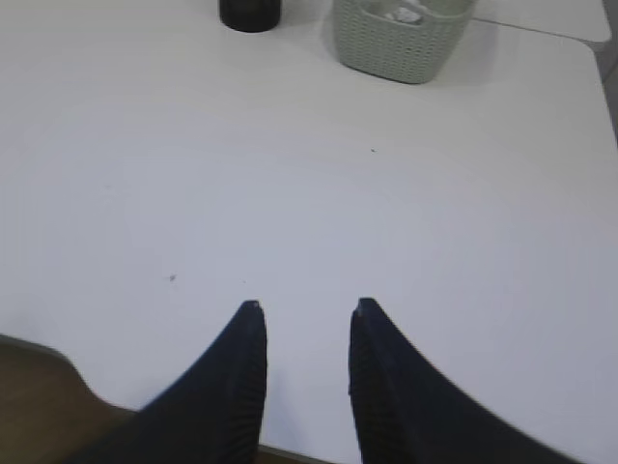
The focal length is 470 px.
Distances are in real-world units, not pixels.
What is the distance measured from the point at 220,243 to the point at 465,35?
0.45 m

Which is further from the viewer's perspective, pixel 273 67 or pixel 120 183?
pixel 273 67

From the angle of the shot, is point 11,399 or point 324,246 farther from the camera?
point 324,246

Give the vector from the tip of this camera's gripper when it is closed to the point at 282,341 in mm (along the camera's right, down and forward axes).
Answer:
(-20, 68, 227)

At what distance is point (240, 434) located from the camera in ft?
0.26

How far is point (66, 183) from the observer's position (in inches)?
16.59

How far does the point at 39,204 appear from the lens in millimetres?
405

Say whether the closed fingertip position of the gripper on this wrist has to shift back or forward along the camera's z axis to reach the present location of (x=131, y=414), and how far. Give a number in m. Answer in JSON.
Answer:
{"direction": "forward", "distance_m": 0.191}

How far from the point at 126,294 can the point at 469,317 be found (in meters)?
0.27

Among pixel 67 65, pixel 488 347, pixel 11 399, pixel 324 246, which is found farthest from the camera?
pixel 67 65

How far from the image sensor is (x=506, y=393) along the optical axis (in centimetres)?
33.9

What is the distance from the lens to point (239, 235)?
0.40m

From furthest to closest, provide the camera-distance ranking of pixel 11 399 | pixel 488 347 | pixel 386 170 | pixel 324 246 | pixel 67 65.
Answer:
1. pixel 67 65
2. pixel 386 170
3. pixel 324 246
4. pixel 488 347
5. pixel 11 399

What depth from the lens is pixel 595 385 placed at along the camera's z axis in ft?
1.14

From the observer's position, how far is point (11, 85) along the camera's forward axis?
494mm

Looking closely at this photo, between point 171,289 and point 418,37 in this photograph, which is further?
point 418,37

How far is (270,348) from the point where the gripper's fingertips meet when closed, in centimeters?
23.6

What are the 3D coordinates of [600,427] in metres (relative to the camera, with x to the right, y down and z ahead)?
(0.199, 0.148, 0.329)

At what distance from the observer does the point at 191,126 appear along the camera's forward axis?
480mm

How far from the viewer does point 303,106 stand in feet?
1.69

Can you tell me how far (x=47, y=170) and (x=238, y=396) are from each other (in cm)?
42.1

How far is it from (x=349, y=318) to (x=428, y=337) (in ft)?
0.20

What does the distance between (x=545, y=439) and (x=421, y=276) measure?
0.456ft

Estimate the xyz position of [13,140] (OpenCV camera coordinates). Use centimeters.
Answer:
(-27.9, -6.8, 44.7)

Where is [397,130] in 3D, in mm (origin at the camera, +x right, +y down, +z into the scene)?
(91, -89, 504)

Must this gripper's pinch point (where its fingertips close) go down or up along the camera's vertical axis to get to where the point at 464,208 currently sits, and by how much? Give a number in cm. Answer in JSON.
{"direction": "up", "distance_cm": 3.1}

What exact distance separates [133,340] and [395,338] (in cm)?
29.1
